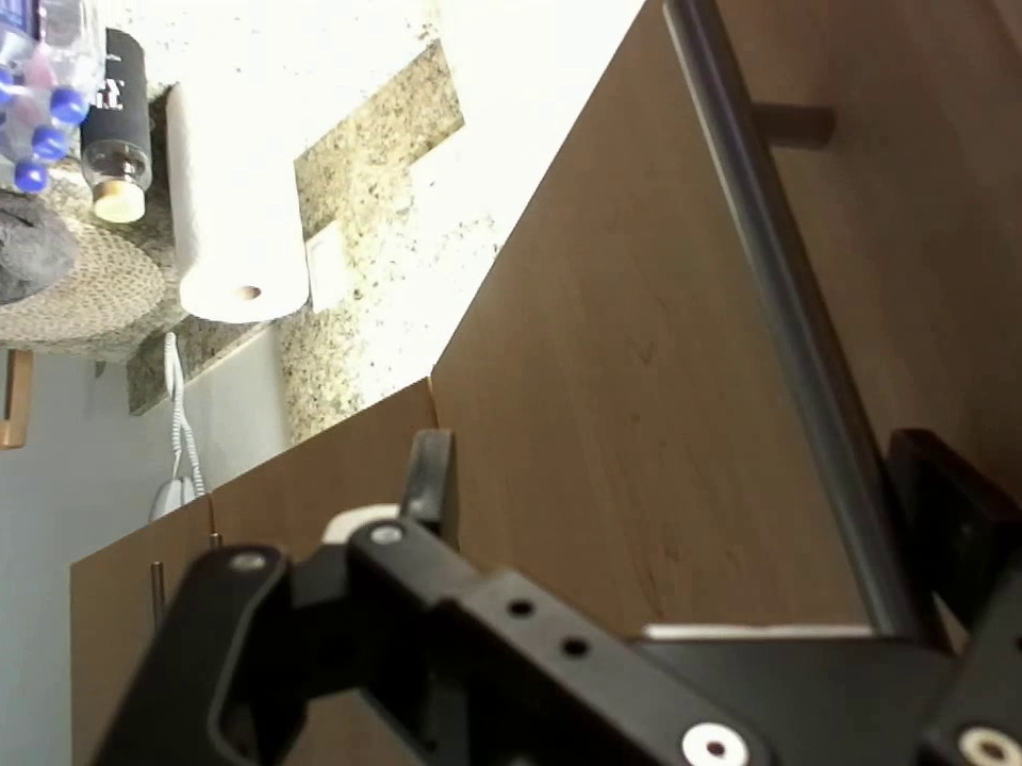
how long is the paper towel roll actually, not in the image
Around 324 mm
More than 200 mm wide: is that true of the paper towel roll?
No
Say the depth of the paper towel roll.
Around 970 mm
